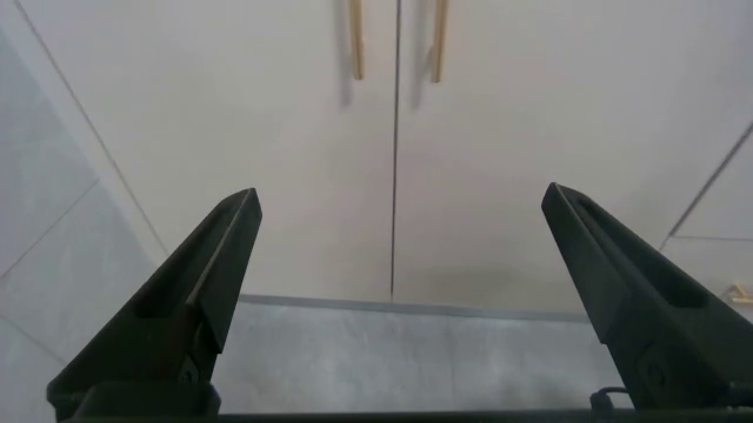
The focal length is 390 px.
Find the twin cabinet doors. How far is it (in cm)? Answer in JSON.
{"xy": [531, 140], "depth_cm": 44.3}
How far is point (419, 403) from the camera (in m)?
0.670
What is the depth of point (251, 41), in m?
0.383
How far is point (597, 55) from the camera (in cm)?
37.4
